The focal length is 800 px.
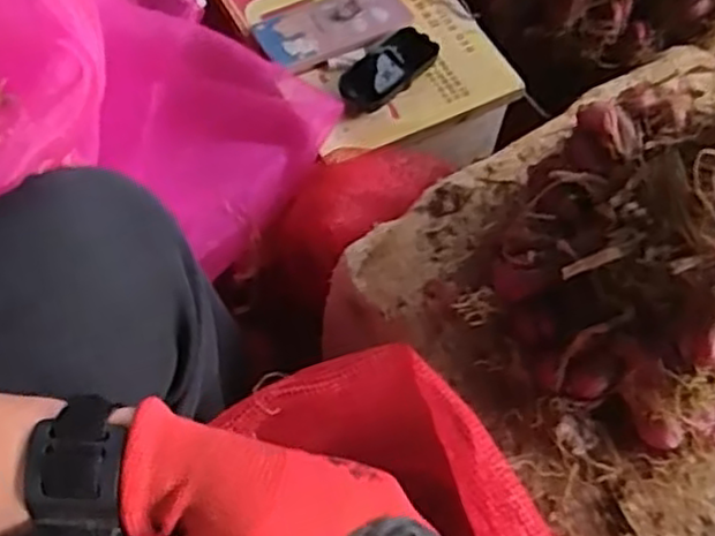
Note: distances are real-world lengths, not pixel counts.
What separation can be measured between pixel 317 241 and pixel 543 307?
21.3 centimetres

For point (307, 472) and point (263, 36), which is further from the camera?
point (263, 36)

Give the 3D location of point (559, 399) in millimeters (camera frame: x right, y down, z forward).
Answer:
(132, 87, 529)

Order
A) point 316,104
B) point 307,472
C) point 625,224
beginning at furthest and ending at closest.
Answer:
point 316,104 → point 625,224 → point 307,472

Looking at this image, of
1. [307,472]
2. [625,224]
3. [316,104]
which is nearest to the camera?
[307,472]

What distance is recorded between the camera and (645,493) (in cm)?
52.4

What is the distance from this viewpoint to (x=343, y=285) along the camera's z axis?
2.054 feet

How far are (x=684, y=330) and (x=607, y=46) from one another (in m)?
0.606

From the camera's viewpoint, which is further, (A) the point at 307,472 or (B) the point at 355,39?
(B) the point at 355,39

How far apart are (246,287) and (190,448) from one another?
527 millimetres

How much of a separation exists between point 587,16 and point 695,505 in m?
0.645

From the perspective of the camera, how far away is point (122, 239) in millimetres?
383

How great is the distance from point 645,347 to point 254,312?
453 mm

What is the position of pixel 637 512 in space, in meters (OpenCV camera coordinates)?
(0.180, 0.159, 0.517)

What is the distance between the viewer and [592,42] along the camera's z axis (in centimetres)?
99.8

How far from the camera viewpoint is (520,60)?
1.045 metres

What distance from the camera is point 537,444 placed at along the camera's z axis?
20.88 inches

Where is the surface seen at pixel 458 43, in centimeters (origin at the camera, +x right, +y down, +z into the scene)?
(10.9, -24.5, 90.8)

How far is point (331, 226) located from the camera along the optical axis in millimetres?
672

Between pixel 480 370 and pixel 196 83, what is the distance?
1.513ft

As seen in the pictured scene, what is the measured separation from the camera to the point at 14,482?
0.295 meters

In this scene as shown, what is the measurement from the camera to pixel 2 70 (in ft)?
1.810

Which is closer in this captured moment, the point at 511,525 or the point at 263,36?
the point at 511,525
